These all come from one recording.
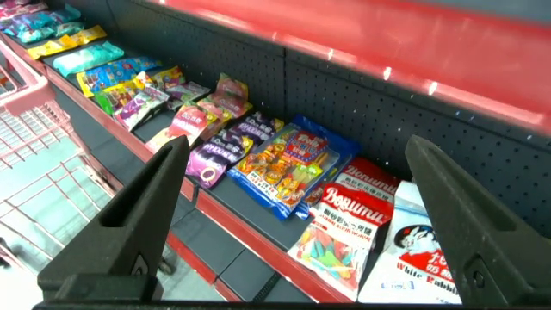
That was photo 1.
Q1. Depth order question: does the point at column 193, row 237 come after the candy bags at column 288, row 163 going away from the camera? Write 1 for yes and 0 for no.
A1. 1

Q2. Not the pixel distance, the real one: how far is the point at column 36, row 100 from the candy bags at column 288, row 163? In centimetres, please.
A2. From the point at column 36, row 100 to the candy bags at column 288, row 163 it is 46.8 cm.

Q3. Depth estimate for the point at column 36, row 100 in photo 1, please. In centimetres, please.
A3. The distance between the lens and the point at column 36, row 100 in photo 1 is 48.4 cm.

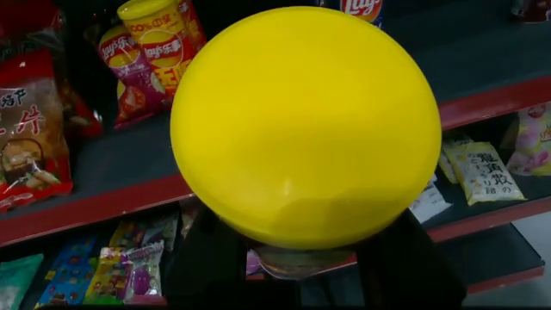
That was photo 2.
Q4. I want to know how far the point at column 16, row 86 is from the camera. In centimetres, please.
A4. The depth of the point at column 16, row 86 is 48.1 cm.

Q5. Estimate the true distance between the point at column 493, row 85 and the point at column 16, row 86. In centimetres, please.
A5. In the real scene, the point at column 493, row 85 and the point at column 16, row 86 are separated by 75.8 cm, point to point.

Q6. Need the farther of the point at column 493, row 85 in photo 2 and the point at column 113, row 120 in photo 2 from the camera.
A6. Of the point at column 493, row 85 in photo 2 and the point at column 113, row 120 in photo 2, the one with the larger depth is the point at column 113, row 120 in photo 2.

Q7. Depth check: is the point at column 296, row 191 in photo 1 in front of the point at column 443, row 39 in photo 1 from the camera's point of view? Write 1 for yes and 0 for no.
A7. 0

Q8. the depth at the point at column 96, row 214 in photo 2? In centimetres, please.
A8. Along the camera's viewing axis, the point at column 96, row 214 in photo 2 is 43.5 cm out.

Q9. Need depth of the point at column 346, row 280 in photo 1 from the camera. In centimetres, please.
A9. In camera coordinates, the point at column 346, row 280 in photo 1 has a depth of 45.8 cm.

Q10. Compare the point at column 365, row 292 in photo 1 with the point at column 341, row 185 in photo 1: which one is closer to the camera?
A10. Looking at the point at column 365, row 292 in photo 1 and the point at column 341, row 185 in photo 1, the camera sits closer to the point at column 365, row 292 in photo 1.

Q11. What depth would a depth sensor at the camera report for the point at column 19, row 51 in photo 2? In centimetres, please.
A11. The point at column 19, row 51 in photo 2 appears at a camera distance of 50.6 cm.

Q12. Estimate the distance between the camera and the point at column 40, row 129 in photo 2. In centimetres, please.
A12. From the lens, the point at column 40, row 129 in photo 2 is about 46.1 cm away.

